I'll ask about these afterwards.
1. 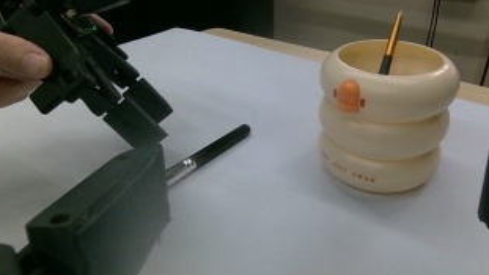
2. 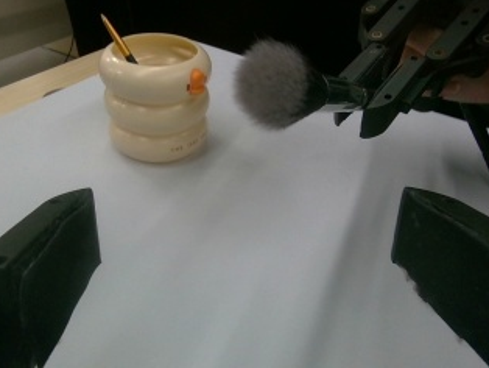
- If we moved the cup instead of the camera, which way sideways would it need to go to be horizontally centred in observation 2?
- Right.
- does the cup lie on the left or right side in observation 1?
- Right.
